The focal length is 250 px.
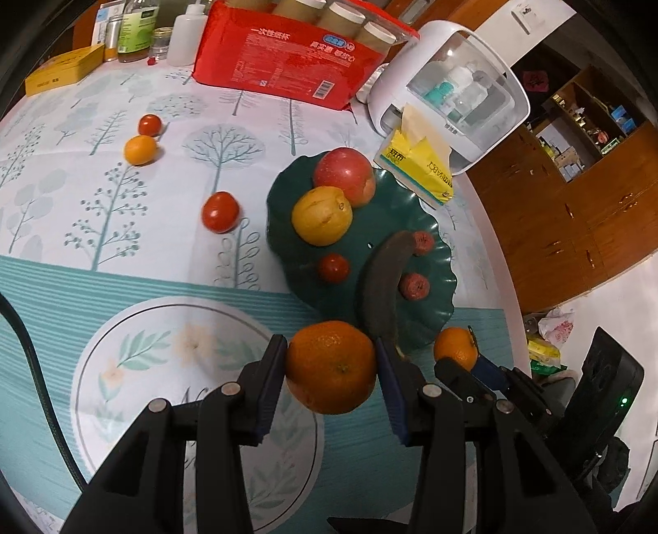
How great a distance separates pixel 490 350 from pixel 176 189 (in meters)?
0.47

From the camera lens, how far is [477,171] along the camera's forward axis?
167.8cm

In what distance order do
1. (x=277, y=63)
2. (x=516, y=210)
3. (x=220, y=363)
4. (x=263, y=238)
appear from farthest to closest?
(x=516, y=210) → (x=277, y=63) → (x=263, y=238) → (x=220, y=363)

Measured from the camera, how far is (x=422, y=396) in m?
0.07

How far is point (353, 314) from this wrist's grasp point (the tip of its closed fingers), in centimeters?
9.4

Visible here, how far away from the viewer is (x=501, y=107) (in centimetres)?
31.9

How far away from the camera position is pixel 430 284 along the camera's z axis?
0.949 ft

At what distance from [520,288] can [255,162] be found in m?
1.84

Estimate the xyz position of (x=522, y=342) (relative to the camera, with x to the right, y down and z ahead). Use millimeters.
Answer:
(409, 134, 405)

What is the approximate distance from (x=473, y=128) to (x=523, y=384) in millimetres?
457

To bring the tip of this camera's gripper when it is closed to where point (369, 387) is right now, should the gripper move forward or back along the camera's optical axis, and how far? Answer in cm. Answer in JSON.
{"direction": "back", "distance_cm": 2.4}

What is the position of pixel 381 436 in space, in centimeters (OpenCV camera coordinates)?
(5.0, 14.7, 19.9)

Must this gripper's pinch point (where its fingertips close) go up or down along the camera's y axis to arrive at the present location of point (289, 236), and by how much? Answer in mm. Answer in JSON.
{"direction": "up", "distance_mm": 72}

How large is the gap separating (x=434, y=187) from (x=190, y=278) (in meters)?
0.36

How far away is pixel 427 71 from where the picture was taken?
0.36 m

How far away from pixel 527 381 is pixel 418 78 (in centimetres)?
45.7

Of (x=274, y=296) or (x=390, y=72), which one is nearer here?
(x=274, y=296)

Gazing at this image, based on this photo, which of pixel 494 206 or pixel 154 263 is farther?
pixel 494 206

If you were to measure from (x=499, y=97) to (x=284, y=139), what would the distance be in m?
0.45

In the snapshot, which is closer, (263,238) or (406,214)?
(263,238)

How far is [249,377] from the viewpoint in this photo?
83 millimetres

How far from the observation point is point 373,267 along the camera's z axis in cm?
22.9

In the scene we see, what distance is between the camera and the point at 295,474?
0.15 metres

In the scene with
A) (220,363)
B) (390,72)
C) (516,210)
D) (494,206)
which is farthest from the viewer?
(494,206)

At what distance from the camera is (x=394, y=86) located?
33.5cm

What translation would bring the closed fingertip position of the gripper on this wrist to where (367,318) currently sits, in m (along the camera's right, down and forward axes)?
(0.033, -0.002, 0.074)

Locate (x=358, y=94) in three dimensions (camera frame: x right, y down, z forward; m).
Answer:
(0.069, -0.411, 0.451)
